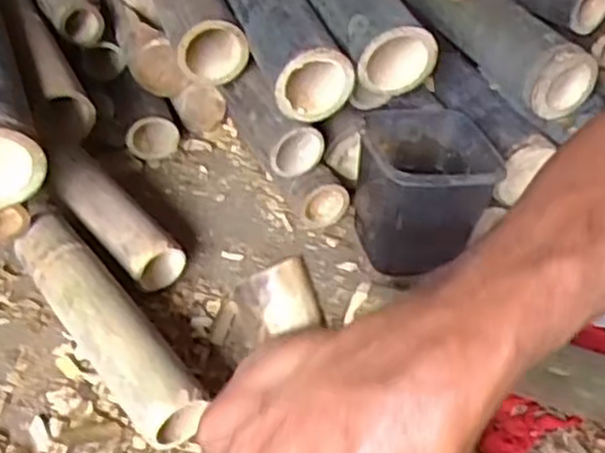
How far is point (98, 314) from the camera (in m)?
0.592
